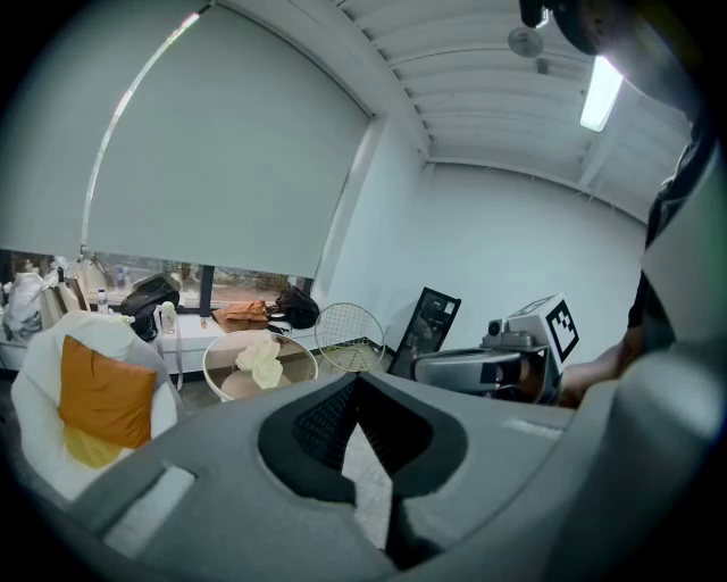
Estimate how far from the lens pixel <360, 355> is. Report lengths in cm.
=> About 200.7 cm
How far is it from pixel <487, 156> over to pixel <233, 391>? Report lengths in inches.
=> About 125.5 in
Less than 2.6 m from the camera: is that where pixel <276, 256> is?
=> Yes
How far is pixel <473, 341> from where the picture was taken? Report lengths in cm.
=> About 168.7 cm
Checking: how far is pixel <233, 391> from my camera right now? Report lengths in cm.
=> About 74.6 cm
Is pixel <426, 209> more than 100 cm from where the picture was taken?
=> Yes
